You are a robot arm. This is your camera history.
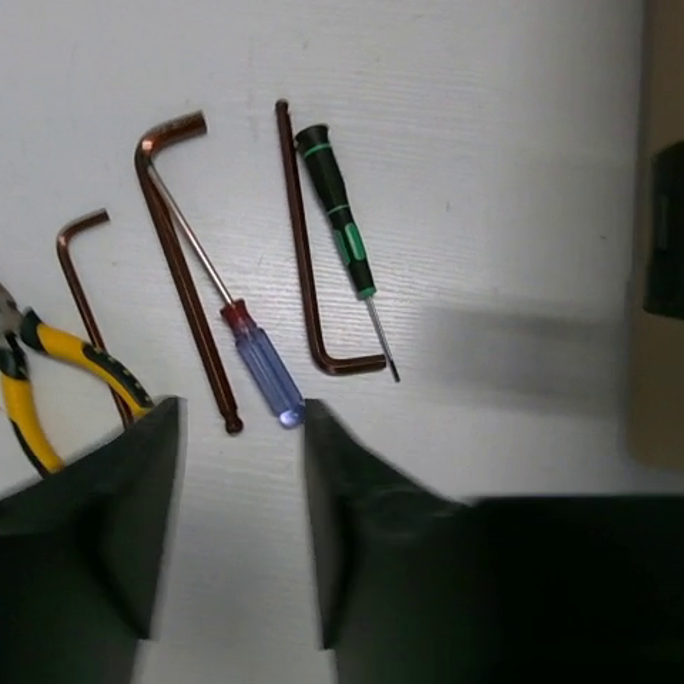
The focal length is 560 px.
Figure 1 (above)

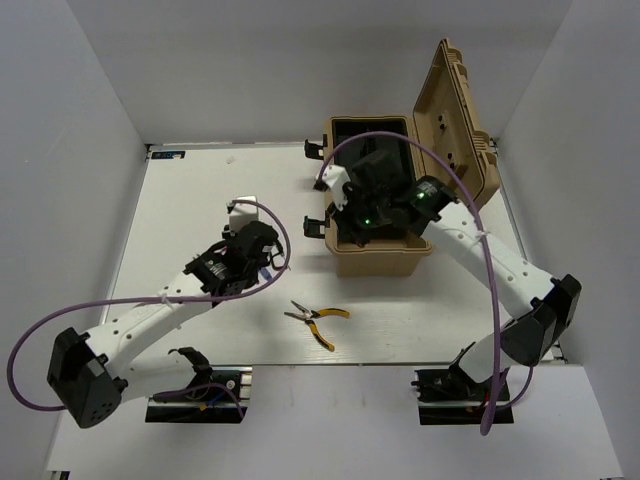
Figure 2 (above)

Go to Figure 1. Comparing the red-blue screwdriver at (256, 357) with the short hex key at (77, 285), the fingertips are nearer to the red-blue screwdriver.
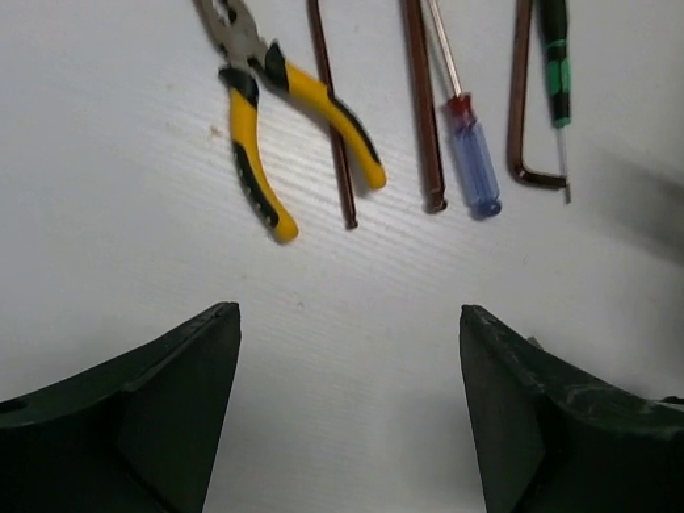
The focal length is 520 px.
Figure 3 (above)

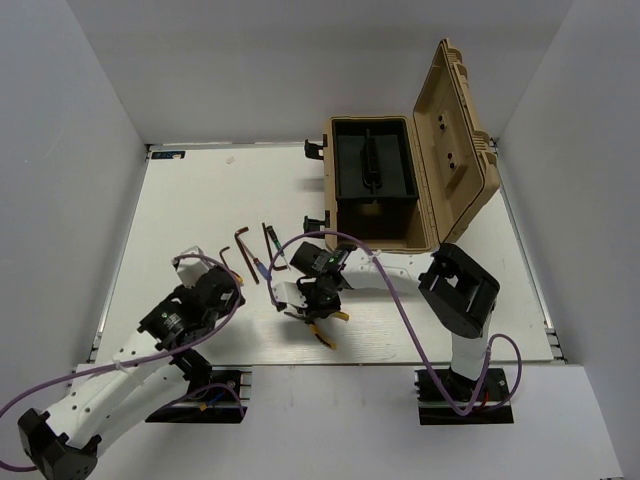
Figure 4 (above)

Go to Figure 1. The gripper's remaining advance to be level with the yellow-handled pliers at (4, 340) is 11.1 centimetres.
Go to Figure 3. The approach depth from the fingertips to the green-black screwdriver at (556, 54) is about 22.1 centimetres.
